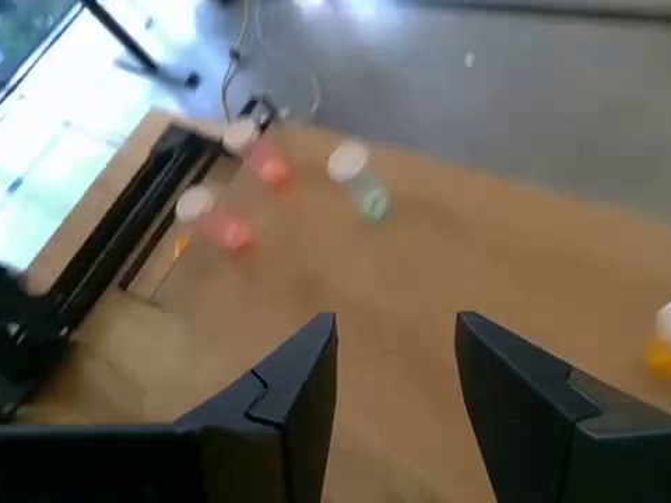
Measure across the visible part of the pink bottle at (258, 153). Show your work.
Physical size ≈ 6.6 cm
Endpoints: (229, 125), (287, 182)
Size in pixels = √((287 − 229)² + (182 − 125)²) = 81 px
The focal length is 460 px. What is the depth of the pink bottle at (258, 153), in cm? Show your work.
Depth = focal length × physical size ÷ size in pixels = 460 × 6.6 ÷ 81 = 37.5 cm
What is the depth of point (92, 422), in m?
0.528
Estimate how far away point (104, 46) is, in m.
2.844
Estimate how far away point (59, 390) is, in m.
0.569
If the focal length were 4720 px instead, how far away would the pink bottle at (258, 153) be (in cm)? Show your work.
Depth = focal length × physical size ÷ size in pixels = 4720 × 6.6 ÷ 81 = 384.6 cm
